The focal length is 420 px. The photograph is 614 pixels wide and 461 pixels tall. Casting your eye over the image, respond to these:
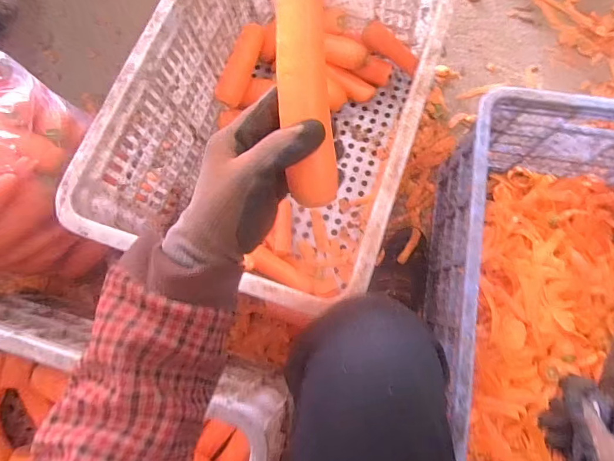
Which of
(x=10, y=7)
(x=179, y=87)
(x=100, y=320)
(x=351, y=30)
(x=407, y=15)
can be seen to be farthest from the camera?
(x=10, y=7)

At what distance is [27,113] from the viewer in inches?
20.22

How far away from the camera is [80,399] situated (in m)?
0.289

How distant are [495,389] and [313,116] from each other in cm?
52.4

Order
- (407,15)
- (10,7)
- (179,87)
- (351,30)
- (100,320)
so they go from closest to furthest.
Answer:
(100,320)
(179,87)
(407,15)
(351,30)
(10,7)

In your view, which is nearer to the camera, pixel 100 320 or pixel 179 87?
pixel 100 320

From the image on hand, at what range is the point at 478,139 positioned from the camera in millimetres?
481

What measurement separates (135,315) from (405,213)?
53.1cm

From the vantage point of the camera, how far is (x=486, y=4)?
0.802m

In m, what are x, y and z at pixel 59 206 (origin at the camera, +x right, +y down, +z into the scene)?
(-0.263, -0.030, 0.491)

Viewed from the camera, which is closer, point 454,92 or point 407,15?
point 407,15

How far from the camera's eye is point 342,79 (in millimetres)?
720

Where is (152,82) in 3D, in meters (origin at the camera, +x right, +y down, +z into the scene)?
(-0.194, -0.192, 0.550)

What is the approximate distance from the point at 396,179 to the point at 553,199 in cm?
38.6

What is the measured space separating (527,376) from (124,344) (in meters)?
0.589

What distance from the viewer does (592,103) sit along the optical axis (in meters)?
0.471

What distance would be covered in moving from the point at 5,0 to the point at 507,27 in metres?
0.960

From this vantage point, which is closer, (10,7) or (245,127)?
(245,127)

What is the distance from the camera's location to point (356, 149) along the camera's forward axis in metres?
0.745

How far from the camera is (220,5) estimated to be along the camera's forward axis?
62.7 cm

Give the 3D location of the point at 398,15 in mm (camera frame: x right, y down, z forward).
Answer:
(156, -368, 676)

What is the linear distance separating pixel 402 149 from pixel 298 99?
19.5 cm

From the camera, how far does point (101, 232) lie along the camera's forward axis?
0.498m
